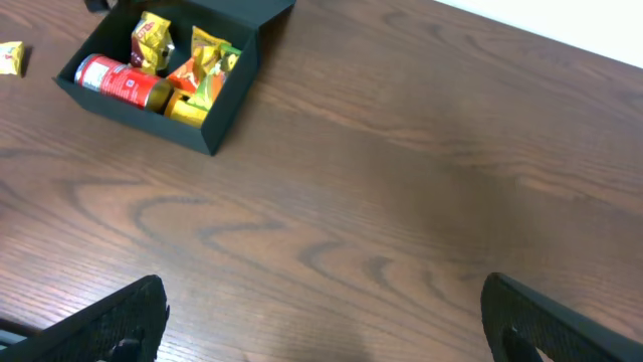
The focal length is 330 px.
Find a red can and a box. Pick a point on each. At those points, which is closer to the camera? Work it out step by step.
Red can: at (108, 76), depth ≈ 41.9 cm
Box: at (231, 19), depth ≈ 46.2 cm
Compare the depths: 41.9 < 46.2
Closer: red can
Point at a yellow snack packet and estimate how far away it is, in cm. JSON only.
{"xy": [153, 45], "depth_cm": 48.7}
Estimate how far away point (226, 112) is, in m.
0.463
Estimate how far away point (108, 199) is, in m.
0.433
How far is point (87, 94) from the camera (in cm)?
41.2
